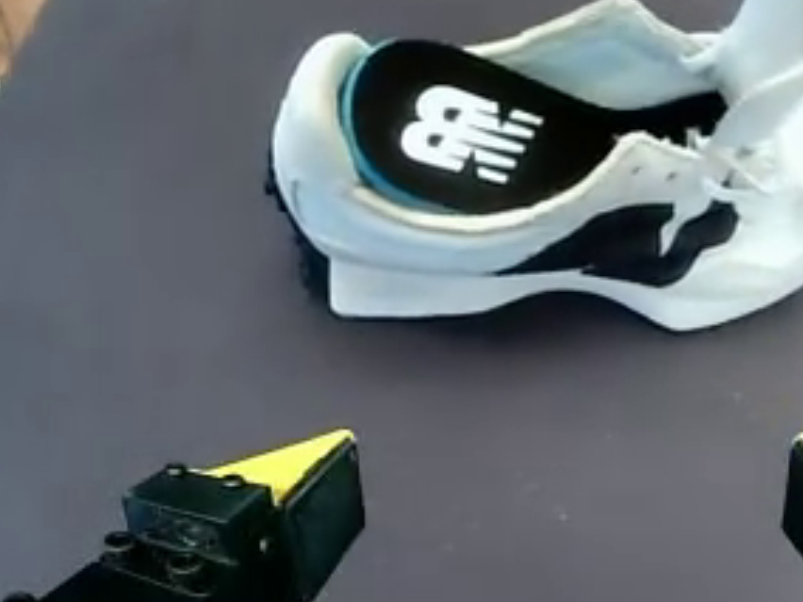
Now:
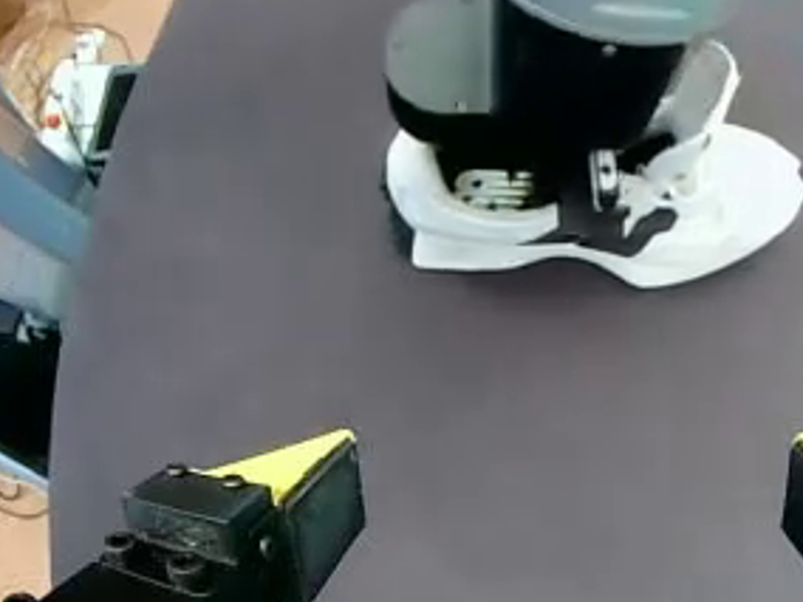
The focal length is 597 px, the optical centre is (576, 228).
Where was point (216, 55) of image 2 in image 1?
[98, 31]
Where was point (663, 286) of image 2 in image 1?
[717, 324]
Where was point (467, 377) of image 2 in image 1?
[427, 474]
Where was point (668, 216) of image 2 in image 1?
[727, 217]
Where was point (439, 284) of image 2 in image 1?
[377, 334]
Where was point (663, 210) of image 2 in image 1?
[721, 207]
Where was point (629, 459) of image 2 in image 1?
[674, 575]
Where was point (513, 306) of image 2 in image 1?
[490, 364]
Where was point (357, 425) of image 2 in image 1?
hidden
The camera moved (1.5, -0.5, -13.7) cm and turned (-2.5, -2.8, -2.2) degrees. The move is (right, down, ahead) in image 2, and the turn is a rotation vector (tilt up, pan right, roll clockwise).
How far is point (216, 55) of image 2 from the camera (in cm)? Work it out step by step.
Match in image 1: (98, 31)
Lens distortion: too large to triangulate
Estimated depth ≈ 42.2 cm
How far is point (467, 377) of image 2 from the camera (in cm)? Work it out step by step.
Match in image 1: (427, 474)
Lens distortion: too large to triangulate
Estimated depth ≈ 38.0 cm
